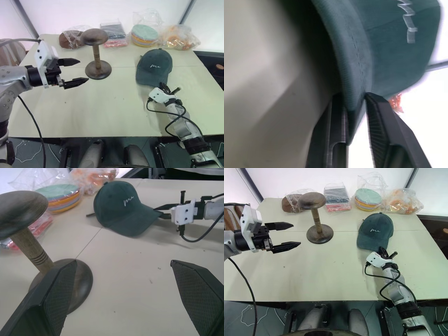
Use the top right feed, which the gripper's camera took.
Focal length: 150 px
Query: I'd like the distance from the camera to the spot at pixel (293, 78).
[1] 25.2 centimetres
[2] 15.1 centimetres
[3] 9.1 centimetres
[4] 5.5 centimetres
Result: 3
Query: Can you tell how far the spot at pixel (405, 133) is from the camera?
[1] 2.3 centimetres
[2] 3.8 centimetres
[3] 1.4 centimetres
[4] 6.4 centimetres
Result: 4
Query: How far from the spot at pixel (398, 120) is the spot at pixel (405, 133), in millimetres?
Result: 7 millimetres.
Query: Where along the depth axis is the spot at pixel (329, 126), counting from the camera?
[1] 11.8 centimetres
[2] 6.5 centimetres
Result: 2
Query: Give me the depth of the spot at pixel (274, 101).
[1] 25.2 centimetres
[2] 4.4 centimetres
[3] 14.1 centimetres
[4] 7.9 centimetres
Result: 4
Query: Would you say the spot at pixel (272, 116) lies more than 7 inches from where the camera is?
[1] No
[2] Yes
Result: 1
